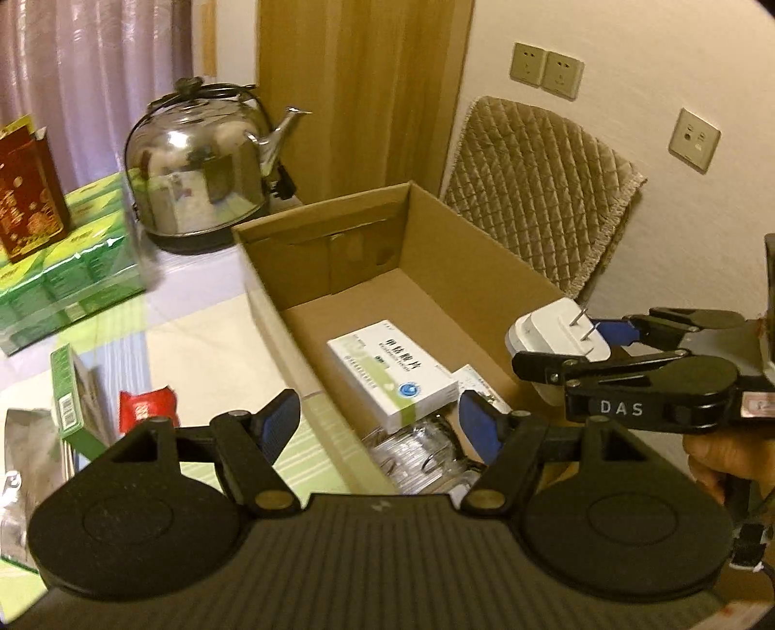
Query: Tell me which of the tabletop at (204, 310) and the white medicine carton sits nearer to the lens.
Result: The white medicine carton
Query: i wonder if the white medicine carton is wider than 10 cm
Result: No
